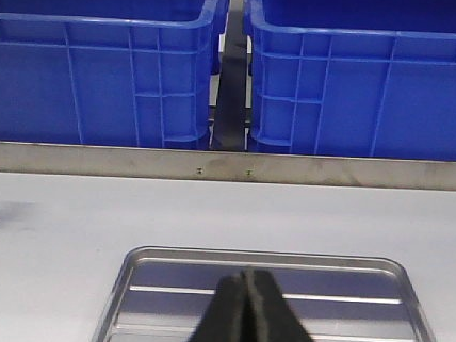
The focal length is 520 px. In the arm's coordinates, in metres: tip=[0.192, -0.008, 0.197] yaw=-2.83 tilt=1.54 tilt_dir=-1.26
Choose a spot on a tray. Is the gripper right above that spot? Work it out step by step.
Tray: pixel (357, 304)
Spot straight below the gripper: below the image
Offset right in the image ~ 0.097 m
Offset up in the image ~ 0.248 m
Image right, in the arm's axes = (cos(yaw), sin(yaw)) = (cos(-2.83), sin(-2.83)) = (-0.952, -0.307)
Image up, in the arm's axes = (-sin(yaw), cos(yaw)) = (0.307, -0.952)
Move = offset right * image right + offset up * image up = 0.097 * (-0.952, -0.307) + 0.248 * (0.307, -0.952) = (-0.016, -0.266) m
Target = tip + move = (0.192, -0.008) + (-0.016, -0.266) = (0.176, -0.274) m
Length of the move = sqrt((-0.016)**2 + (-0.266)**2) = 0.266 m
Lined up (within 0.02 m)? 0.266 >= 0.02, so no
